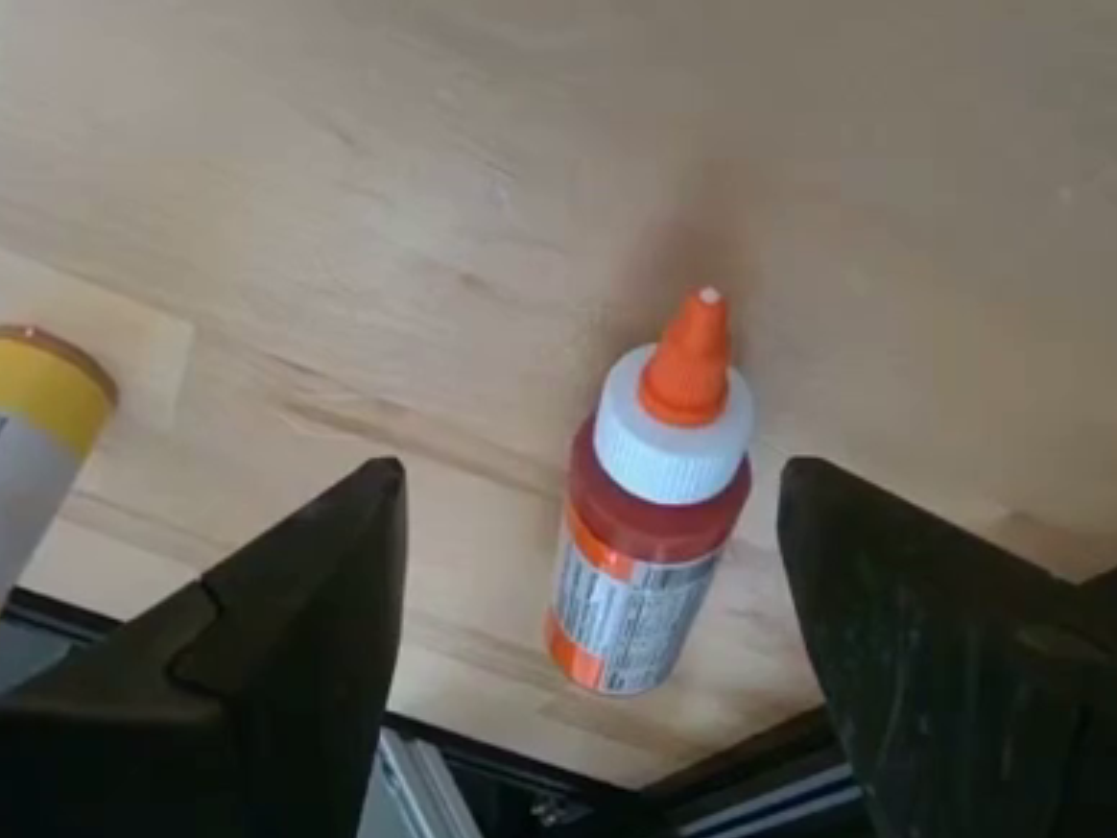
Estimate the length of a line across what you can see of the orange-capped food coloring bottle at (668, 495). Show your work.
True size ≈ 3.1 cm
Edges: (574, 456), (733, 523)
Size in the image = sqrt((733 - 574)^2 + (523 - 456)^2) = 173 px
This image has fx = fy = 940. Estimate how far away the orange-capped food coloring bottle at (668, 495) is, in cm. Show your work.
Depth = focal length * true size / size in the image = 940 * 3.1 / 173 = 16.8 cm
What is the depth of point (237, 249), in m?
0.178
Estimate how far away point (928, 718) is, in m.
0.078
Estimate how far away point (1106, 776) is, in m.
0.058
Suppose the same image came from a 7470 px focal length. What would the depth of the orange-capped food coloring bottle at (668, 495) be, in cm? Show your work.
Depth = focal length * true size / size in the image = 7470 * 3.1 / 173 = 133.9 cm
